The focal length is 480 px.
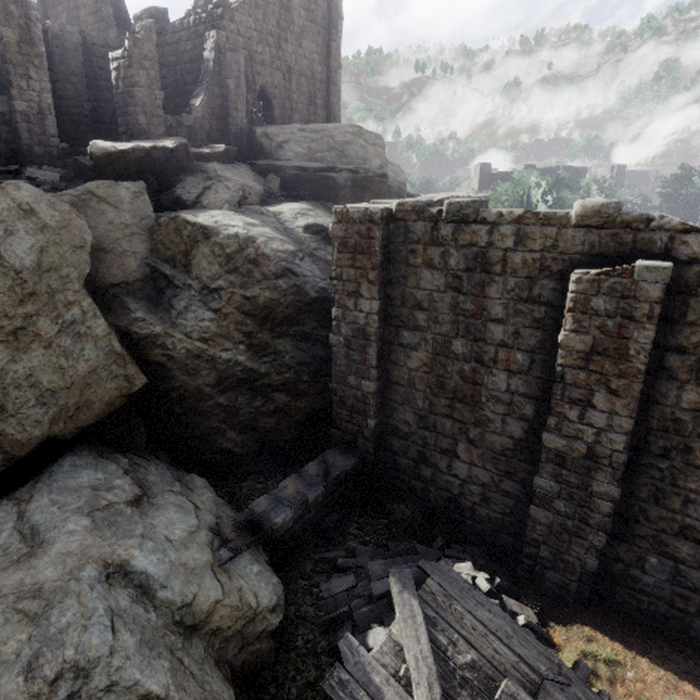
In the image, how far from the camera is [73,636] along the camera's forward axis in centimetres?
593

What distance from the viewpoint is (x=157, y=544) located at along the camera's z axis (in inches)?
320

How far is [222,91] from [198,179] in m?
7.49

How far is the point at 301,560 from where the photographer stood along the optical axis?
407 inches

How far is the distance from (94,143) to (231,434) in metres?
9.77

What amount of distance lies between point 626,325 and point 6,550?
11.0 meters

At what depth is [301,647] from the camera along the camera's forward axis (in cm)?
835

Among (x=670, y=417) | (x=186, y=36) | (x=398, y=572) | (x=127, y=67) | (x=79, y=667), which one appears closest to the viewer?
(x=79, y=667)

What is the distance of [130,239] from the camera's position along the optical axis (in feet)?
41.9

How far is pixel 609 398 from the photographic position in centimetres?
866

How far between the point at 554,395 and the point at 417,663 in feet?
16.5

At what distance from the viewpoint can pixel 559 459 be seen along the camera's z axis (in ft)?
31.0

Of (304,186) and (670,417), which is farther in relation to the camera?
(304,186)

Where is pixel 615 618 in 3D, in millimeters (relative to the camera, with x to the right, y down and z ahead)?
(5047, 5158, 9877)

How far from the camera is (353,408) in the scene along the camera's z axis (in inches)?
475

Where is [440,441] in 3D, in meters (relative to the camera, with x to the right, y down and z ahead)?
(2.01, 2.09, 11.30)

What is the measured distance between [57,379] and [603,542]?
1164 centimetres

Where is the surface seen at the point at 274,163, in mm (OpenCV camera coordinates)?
(-3377, -8248, 20541)

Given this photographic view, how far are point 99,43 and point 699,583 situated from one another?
28.0 metres

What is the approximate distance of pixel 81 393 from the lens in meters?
10.5

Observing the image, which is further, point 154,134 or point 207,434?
point 154,134

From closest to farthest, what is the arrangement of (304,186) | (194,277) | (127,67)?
(194,277)
(127,67)
(304,186)

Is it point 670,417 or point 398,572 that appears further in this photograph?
point 670,417
